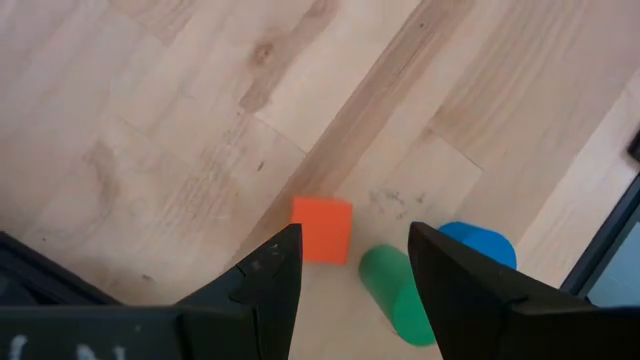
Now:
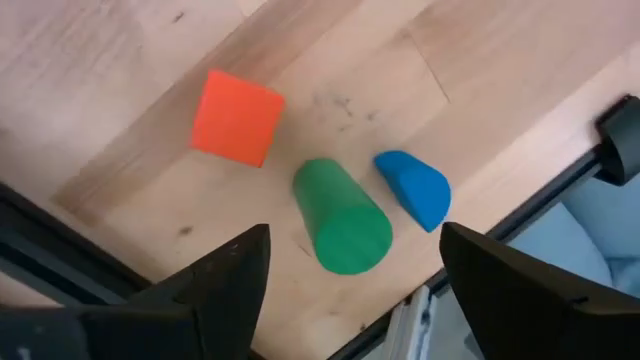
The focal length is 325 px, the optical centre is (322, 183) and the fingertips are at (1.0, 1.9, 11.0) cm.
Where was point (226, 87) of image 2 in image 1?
[308, 208]
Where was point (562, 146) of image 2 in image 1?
[602, 182]
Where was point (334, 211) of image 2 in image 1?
[401, 290]
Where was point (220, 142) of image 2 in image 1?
[311, 250]
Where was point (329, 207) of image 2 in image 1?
[397, 287]
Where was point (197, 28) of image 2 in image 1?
[274, 170]
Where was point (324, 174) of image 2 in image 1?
[386, 259]
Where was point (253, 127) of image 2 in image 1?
[334, 232]
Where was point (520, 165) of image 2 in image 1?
[569, 209]
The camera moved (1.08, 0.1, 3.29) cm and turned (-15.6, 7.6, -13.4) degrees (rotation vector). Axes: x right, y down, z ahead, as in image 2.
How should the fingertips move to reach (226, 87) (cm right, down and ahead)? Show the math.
In image 1: (308, 208)
Lens distortion: small
Without the rotation = (308, 208) rotated by (15.6, -7.6, 13.4) degrees = (269, 110)
Disparity in x = 269 - 226 = 43 px
Pixels from centre = 269 - 322 = -53 px
Depth = (focal length * move right - pixels from centre * move ahead) / disparity = (325 * 1.08 - (-53) * 3.29) / 43 = (351 - (-174.37)) / 43 = 525.37 / 43 = 12.2 cm
Right of the camera = (x - centre x) * depth / focal length = (226 - 322) * 12.2 / 325 = -3.6 cm
Down from the camera = (y - centre y) * depth / focal length = (87 - 183) * 12.2 / 325 = -3.6 cm
Offset = (right, down, depth) - fingertips = (-3.6, -3.6, 12.2) - (1.0, 1.9, 11.0) = (-4.6, -5.5, 1.2) cm
If I closed now, would that point be between the fingertips? no
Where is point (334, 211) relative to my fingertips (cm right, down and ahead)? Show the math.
In image 1: (401, 290)
Lens distortion: small
Without the rotation = (401, 290) rotated by (15.6, -7.6, 13.4) degrees = (339, 207)
Disparity in x = 339 - 334 = 5 px, too small to triangulate
Estimated depth ~ 11.9 cm
Right of the camera = (x - centre x) * depth / focal length = (334 - 322) * 11.9 / 325 = 0.4 cm
Down from the camera = (y - centre y) * depth / focal length = (211 - 183) * 11.9 / 325 = 1.0 cm
Offset = (right, down, depth) - fingertips = (0.4, 1.0, 11.9) - (1.0, 1.9, 11.0) = (-0.6, -0.9, 0.9) cm
If I closed now, would that point be between the fingertips? maybe
